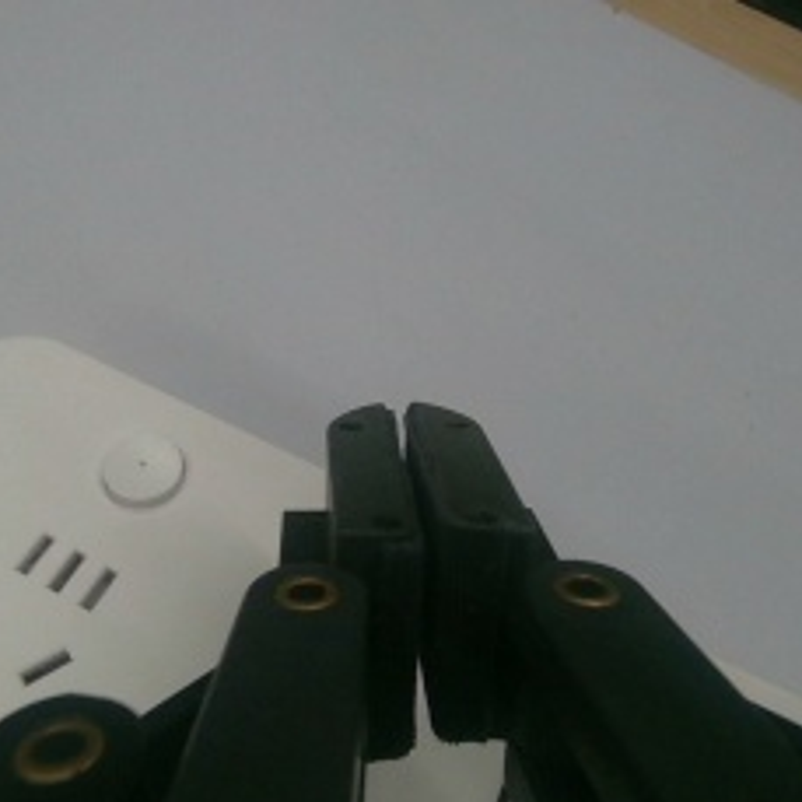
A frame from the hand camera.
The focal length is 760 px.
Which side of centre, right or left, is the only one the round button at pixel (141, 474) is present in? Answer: Left
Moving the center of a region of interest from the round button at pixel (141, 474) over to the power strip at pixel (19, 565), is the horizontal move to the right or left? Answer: Left
